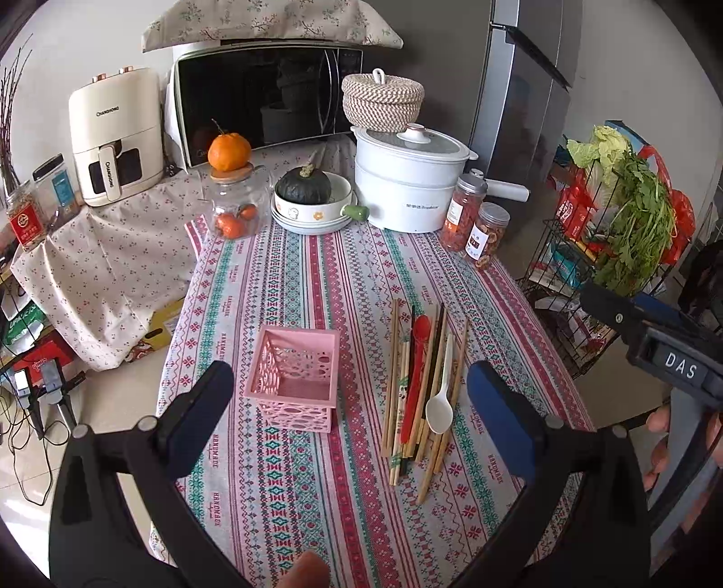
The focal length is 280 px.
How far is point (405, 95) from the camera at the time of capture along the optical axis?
41.5cm

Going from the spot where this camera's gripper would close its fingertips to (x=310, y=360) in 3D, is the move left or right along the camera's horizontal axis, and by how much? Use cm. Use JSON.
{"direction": "left", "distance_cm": 4.1}

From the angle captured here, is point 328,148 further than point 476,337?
Yes

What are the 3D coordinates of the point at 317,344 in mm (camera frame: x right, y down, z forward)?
(-31, 58, 268)

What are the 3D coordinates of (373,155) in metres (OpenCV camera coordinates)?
(0.043, -0.231, 0.459)

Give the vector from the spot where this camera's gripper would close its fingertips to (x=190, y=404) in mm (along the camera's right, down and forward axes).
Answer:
(-49, 3, -59)

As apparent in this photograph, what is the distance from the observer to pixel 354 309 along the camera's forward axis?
411 millimetres

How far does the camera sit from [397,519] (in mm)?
206

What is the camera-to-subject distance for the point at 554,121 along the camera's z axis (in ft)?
2.521

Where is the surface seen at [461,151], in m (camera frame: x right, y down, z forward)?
(0.215, -0.254, 0.457)

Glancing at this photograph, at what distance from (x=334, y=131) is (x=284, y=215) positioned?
0.325 metres

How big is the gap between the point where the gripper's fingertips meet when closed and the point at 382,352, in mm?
241

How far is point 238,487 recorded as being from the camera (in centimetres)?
21.9

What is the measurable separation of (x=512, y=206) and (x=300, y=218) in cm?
86.9

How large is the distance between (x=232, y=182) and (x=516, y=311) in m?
0.554

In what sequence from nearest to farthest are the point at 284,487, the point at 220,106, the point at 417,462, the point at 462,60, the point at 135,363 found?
the point at 284,487, the point at 417,462, the point at 220,106, the point at 462,60, the point at 135,363

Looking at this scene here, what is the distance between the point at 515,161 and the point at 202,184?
0.891 m

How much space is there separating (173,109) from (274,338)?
0.522m

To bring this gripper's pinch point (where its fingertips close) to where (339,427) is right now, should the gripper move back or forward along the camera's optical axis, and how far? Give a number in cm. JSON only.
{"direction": "forward", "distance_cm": 15.4}

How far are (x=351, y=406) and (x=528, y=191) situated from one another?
631 mm

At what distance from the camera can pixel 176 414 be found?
0.216 feet

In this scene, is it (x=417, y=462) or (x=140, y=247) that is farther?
(x=140, y=247)

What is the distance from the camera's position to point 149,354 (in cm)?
63.1

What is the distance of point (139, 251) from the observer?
0.534 metres

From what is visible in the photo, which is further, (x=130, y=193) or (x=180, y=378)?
(x=130, y=193)

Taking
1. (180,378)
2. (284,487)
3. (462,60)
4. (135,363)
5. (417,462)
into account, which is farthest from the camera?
(135,363)

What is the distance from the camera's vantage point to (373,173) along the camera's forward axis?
0.480m
